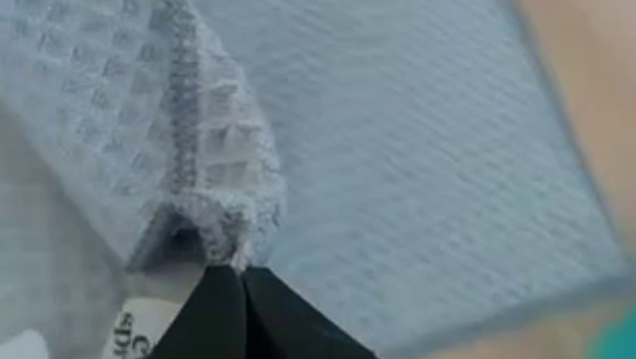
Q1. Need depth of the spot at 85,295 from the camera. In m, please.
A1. Roughly 0.201 meters.

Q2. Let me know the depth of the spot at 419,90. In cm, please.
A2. Roughly 27.5 centimeters.

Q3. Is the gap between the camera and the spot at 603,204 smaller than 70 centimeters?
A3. Yes.

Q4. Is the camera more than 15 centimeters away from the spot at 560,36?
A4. Yes.

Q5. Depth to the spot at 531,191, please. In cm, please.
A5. Roughly 27.5 centimeters.

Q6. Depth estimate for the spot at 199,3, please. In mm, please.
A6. Roughly 257 millimeters.

